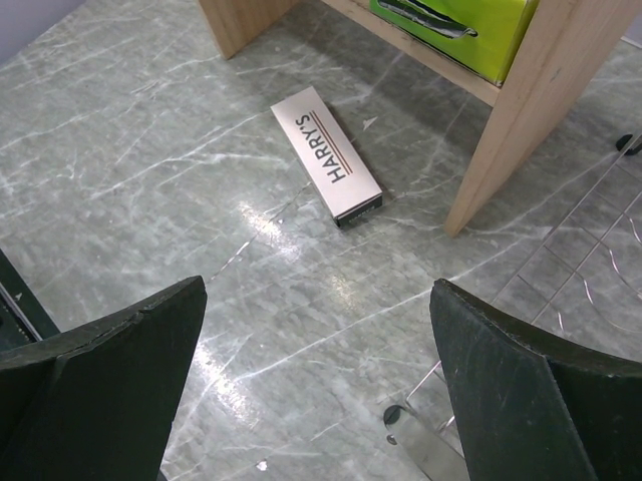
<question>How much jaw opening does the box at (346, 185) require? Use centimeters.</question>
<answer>The box at (346, 185): about 5.6 centimeters.</answer>
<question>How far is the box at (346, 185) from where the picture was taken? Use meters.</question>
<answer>The depth is 0.414 meters.</answer>
